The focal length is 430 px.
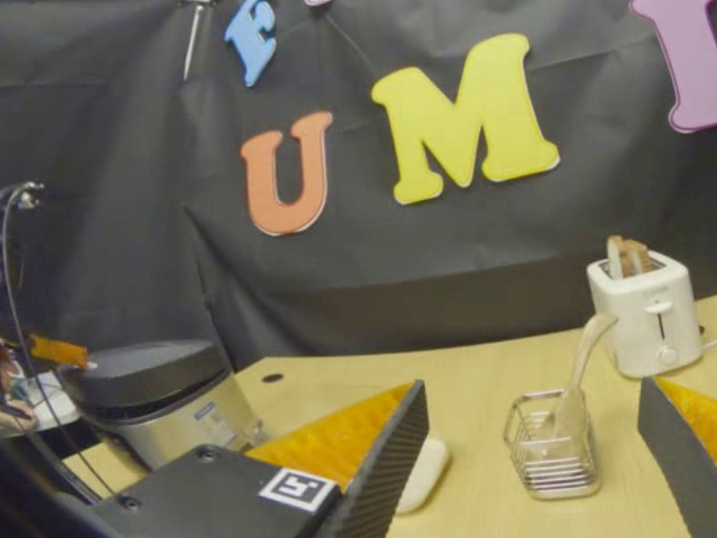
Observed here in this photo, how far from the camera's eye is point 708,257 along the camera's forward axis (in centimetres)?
57.3

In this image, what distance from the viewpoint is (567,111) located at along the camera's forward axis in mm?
647

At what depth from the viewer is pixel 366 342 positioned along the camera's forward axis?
101.6 cm

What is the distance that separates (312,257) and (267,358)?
405 mm

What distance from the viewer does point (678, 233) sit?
594mm

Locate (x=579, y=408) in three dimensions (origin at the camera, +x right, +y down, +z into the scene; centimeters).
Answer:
(18.2, 14.6, 32.9)

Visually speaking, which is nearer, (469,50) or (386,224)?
(469,50)

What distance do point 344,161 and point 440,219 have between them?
0.909ft

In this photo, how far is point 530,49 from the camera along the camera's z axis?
2.153 ft

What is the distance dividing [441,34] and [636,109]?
17.18 inches

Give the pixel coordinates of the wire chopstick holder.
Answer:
(551, 446)

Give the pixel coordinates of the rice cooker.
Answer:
(154, 393)

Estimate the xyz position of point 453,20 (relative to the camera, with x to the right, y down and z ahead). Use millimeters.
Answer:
(151, -572, 740)

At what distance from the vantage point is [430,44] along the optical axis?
30.61 inches

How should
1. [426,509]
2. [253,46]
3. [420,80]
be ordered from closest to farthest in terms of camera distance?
[426,509] → [420,80] → [253,46]

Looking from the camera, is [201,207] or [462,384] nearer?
[462,384]

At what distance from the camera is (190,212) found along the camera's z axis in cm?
126.5

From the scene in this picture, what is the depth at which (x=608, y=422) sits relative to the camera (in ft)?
1.381

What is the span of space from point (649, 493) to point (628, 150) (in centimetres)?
60.9

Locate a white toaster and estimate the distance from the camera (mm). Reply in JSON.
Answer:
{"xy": [647, 308], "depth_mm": 447}
